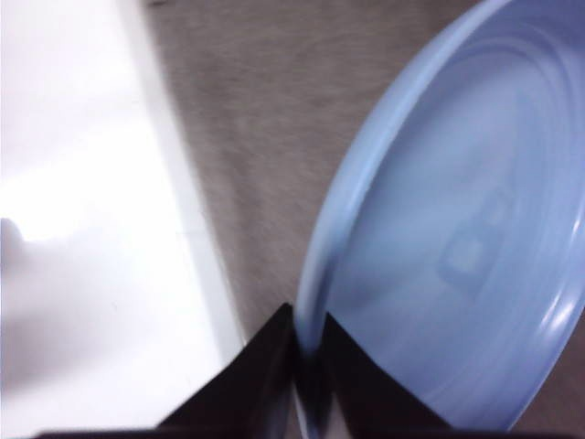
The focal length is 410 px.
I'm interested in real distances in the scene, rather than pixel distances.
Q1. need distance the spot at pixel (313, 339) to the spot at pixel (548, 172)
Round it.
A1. Roughly 14 cm.

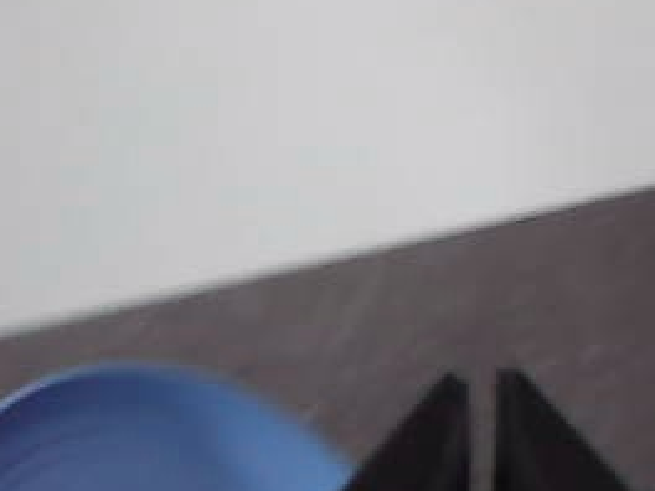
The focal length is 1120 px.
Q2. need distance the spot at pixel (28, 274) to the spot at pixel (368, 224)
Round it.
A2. Roughly 28 cm.

